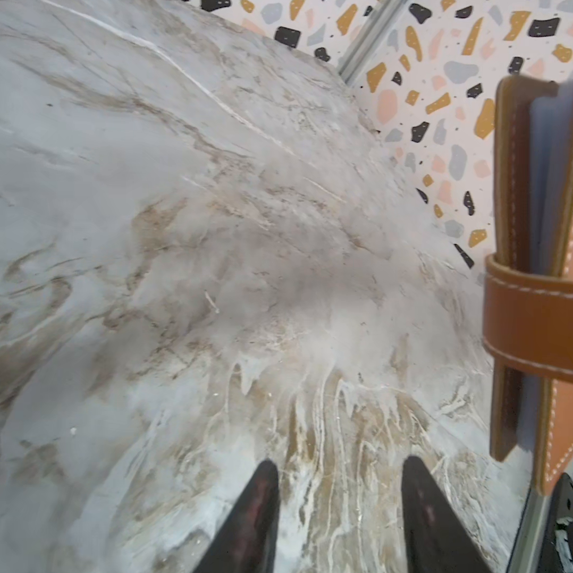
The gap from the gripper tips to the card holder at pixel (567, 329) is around 7cm.
